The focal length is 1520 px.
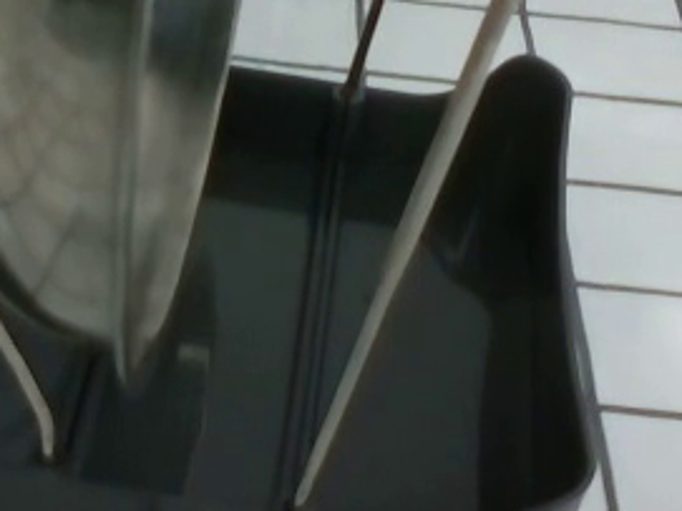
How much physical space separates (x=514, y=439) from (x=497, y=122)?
0.092 m

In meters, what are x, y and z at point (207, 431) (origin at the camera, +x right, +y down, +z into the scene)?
(-0.028, 0.038, 0.325)

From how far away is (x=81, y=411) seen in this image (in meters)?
0.322

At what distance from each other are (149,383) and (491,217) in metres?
0.103

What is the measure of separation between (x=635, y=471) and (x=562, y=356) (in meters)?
0.029

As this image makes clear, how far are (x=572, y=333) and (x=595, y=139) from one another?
10.3 cm

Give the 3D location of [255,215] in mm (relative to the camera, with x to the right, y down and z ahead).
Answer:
(-21, -10, 379)

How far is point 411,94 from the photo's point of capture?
401 mm

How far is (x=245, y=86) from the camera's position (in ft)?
1.297

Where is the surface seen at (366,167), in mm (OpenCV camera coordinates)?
(6, -23, 397)

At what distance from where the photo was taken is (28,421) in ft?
1.042

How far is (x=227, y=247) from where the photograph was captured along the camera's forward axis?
0.368 metres

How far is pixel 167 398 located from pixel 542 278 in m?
0.094

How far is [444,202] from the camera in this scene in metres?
0.389

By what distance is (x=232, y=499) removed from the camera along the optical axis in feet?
1.027

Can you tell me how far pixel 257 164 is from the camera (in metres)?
0.393

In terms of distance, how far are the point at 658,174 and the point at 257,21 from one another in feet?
0.393

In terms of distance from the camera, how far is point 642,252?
0.394m
